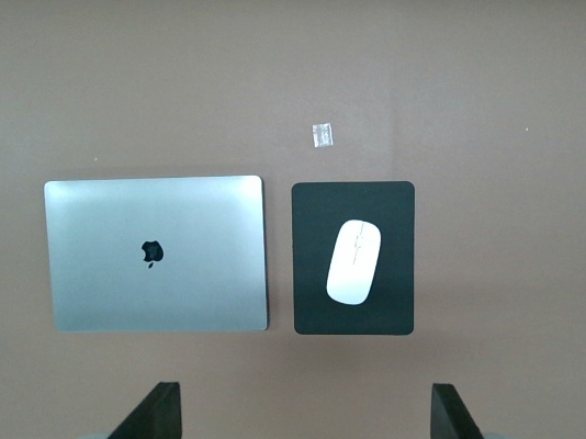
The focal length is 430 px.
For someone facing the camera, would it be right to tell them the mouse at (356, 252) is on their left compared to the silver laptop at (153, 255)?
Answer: yes
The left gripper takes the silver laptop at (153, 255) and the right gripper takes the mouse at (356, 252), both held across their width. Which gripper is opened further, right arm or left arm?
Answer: left arm
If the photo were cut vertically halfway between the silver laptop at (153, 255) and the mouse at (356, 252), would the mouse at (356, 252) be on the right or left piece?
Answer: right
